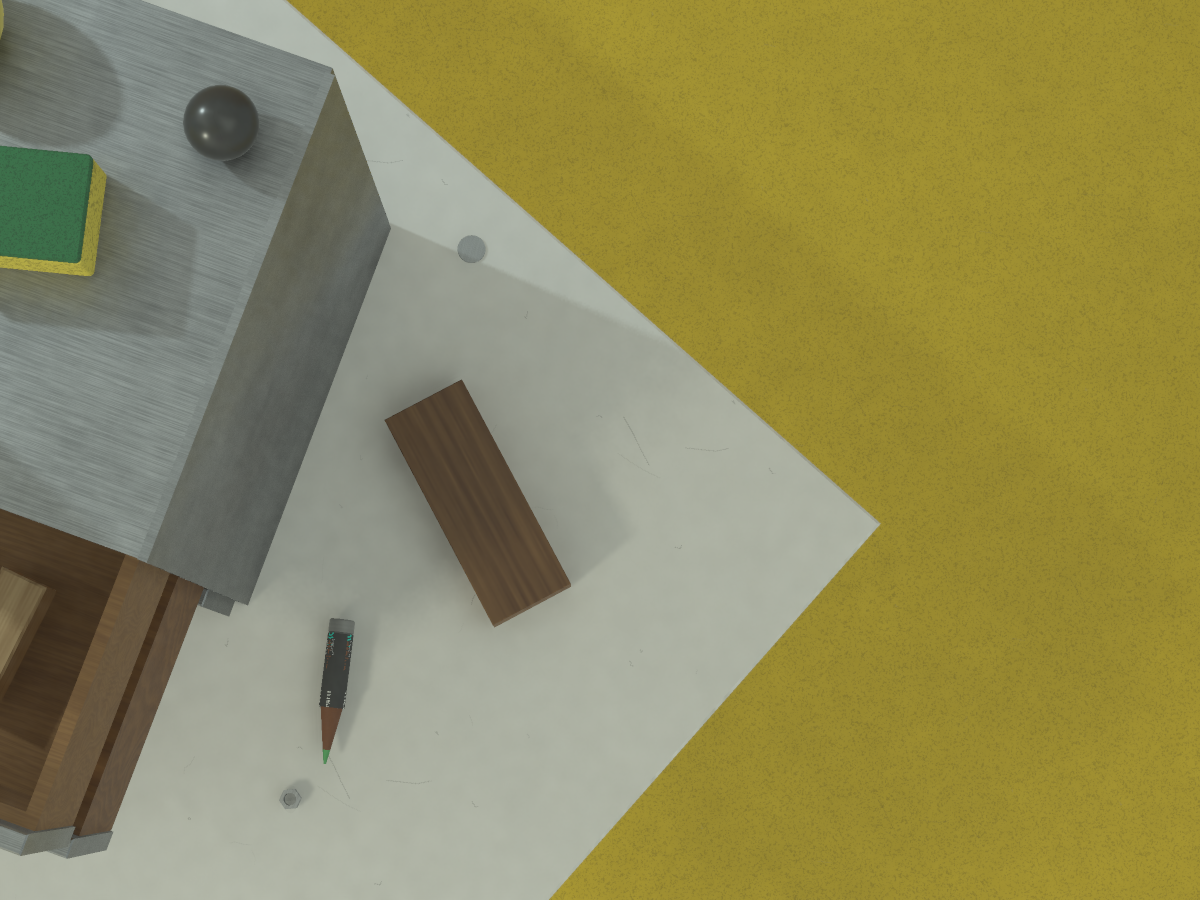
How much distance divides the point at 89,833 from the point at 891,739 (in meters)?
1.249

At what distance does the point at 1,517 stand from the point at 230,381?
179 mm

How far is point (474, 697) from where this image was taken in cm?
158.4

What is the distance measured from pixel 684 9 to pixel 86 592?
140.6 cm

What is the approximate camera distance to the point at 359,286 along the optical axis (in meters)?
1.579

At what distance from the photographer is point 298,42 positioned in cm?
164.1

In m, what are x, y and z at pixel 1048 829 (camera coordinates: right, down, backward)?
(0.472, 0.400, -2.456)

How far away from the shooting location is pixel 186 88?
4.111ft

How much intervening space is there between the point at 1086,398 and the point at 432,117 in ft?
2.534

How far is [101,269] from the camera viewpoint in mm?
1240

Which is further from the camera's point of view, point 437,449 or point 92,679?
point 437,449

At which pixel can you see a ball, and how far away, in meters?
(221, 122), 1.211 meters

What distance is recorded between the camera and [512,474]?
1.572 m

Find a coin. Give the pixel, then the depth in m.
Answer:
(471, 249), 1.621 m

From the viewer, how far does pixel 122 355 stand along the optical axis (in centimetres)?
123.5

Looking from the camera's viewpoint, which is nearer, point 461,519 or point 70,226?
point 70,226

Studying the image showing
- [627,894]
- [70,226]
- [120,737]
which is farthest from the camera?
[627,894]

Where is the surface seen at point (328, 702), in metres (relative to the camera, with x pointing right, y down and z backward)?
(-0.182, 0.170, -1.566)

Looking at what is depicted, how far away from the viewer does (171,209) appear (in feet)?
4.084
